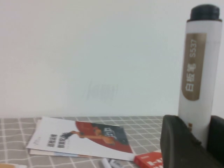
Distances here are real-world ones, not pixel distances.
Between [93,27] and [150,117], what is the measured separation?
1.536ft

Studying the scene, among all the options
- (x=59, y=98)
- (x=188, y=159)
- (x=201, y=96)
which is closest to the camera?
(x=188, y=159)

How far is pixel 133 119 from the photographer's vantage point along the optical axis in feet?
2.829

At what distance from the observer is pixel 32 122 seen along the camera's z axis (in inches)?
26.60

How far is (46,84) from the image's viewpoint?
2.287 feet

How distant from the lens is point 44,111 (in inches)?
28.64

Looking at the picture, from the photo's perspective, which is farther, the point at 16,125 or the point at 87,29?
the point at 87,29

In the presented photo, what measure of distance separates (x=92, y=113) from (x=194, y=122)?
726mm

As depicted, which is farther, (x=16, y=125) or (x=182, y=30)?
(x=182, y=30)

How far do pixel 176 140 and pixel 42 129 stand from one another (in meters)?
0.617

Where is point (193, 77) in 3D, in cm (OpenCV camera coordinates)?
(3.9, -0.4, 9.8)

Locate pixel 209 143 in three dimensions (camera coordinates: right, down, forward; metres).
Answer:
(0.033, 0.019, 0.072)

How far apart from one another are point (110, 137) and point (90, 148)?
4.07 inches

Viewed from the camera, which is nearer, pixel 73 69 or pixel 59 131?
pixel 59 131

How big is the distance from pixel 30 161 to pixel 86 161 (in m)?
0.129

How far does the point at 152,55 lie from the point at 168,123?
77.0 centimetres

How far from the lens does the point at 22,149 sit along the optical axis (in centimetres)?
52.6

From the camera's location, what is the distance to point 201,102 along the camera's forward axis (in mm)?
99

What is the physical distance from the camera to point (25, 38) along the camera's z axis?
62.0 cm

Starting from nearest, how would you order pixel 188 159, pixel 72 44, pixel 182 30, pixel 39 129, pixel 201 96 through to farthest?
pixel 188 159
pixel 201 96
pixel 39 129
pixel 72 44
pixel 182 30

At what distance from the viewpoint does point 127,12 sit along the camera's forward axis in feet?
2.399

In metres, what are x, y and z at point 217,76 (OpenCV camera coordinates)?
(0.522, -0.051, 1.039)

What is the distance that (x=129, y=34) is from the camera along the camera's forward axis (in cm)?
76.5
